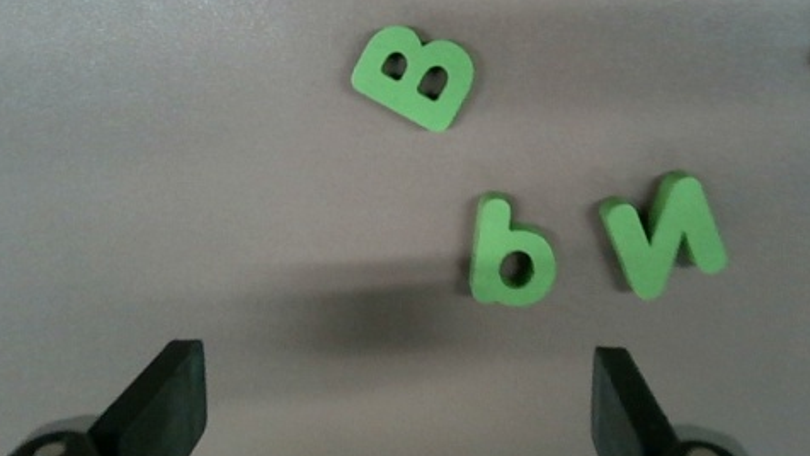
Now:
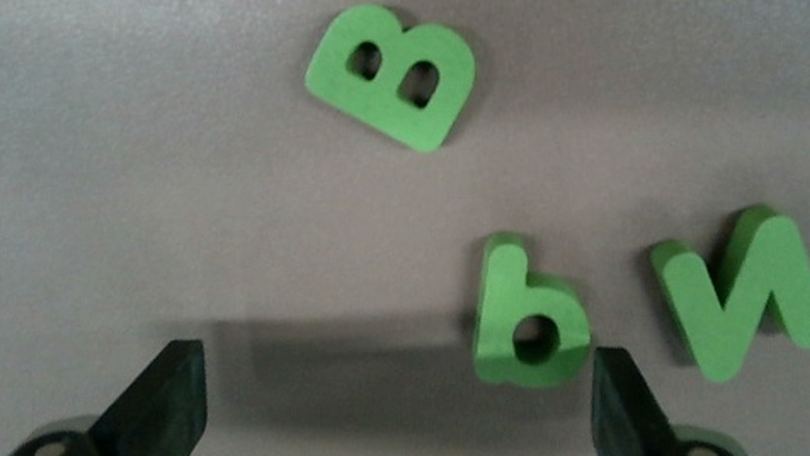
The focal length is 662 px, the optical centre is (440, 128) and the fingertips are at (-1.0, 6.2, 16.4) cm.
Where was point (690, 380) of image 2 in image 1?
[628, 301]
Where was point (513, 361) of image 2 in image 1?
[500, 286]
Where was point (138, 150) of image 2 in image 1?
[220, 132]
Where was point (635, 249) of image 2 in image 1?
[588, 203]
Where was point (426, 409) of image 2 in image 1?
[434, 325]
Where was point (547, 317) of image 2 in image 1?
[524, 253]
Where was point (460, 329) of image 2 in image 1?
[459, 263]
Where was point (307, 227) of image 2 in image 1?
[347, 189]
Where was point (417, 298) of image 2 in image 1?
[427, 241]
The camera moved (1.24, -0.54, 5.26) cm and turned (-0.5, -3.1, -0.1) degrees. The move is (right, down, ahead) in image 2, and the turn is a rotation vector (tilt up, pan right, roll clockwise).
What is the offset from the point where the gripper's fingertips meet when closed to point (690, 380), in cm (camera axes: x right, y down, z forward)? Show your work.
Match in image 1: (628, 301)
Lens distortion: small
With the camera's turn undone = (628, 301) rotated by (0.5, 3.1, 0.1) degrees = (667, 298)
Disparity in y = 298 - 380 = -82 px
Pixels from centre = 298 - 128 = 170 px
Depth = (focal length * move down - pixels from centre * move ahead) / disparity = (662 * (-0.54) - 170 * 5.26) / (-82) = (-357.48 - 894.2) / (-82) = -1251.68 / (-82) = 15.3 cm
Right of the camera = (x - centre x) * depth / focal length = (690 - 440) * 15.3 / 662 = 5.8 cm
Down from the camera = (y - centre y) * depth / focal length = (380 - 128) * 15.3 / 662 = 5.8 cm
Offset = (right, down, depth) - fingertips = (5.8, 5.8, 15.3) - (-1.0, 6.2, 16.4) = (6.8, -0.4, -1.1) cm
If I closed now, would that point be between the fingertips? no
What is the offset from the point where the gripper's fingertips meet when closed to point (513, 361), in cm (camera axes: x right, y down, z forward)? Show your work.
Match in image 1: (500, 286)
Lens distortion: small
With the camera's turn undone = (500, 286) rotated by (0.5, 3.1, 0.1) degrees = (536, 281)
Disparity in y = 281 - 361 = -80 px
Pixels from centre = 281 - 128 = 153 px
Depth = (focal length * move down - pixels from centre * move ahead) / disparity = (662 * (-0.54) - 153 * 5.26) / (-80) = (-357.48 - 804.78) / (-80) = -1162.26 / (-80) = 14.5 cm
Right of the camera = (x - centre x) * depth / focal length = (513 - 440) * 14.5 / 662 = 1.6 cm
Down from the camera = (y - centre y) * depth / focal length = (361 - 128) * 14.5 / 662 = 5.1 cm
Offset = (right, down, depth) - fingertips = (1.6, 5.1, 14.5) - (-1.0, 6.2, 16.4) = (2.6, -1.1, -1.9) cm
If I closed now, would that point be between the fingertips? maybe
